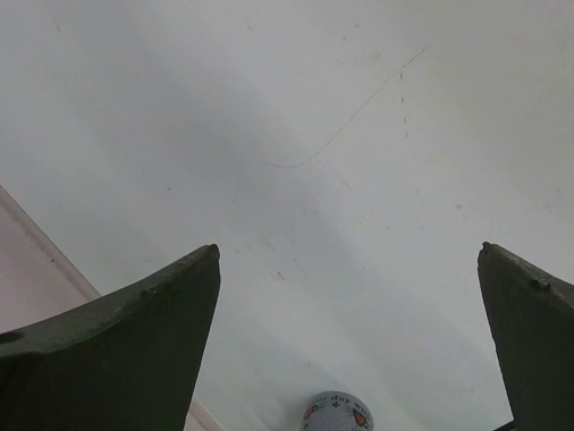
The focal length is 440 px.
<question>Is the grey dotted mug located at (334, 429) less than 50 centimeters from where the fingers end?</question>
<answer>yes</answer>
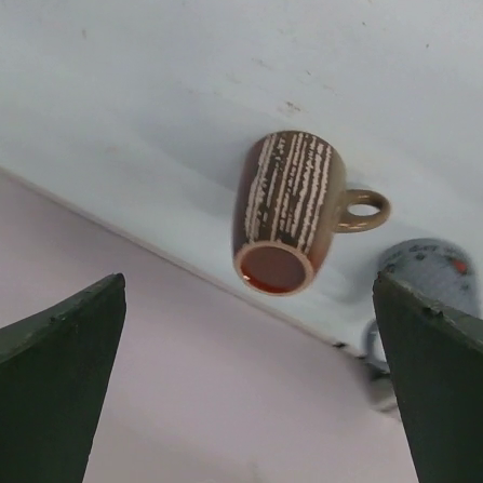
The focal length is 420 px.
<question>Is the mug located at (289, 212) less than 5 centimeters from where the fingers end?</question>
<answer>no</answer>
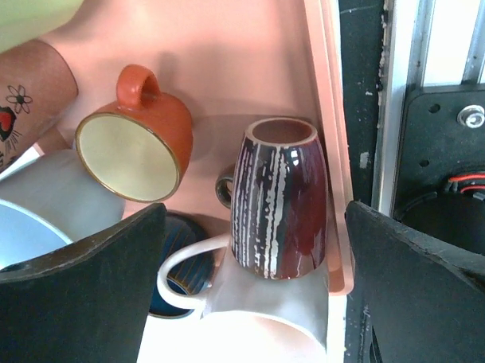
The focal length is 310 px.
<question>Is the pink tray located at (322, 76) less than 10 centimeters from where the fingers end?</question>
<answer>yes</answer>
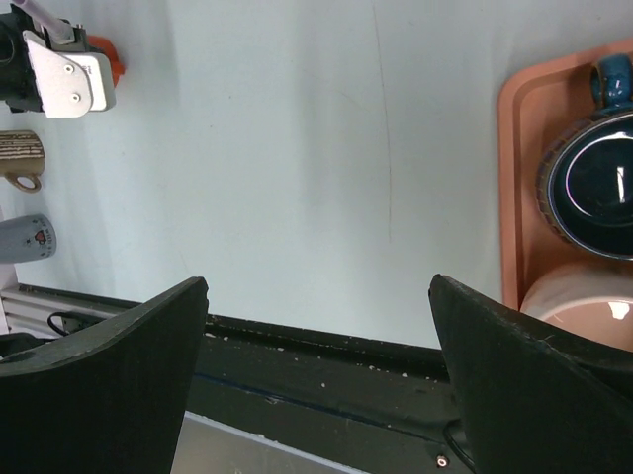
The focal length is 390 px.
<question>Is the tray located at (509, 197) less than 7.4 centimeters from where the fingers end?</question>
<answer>no</answer>
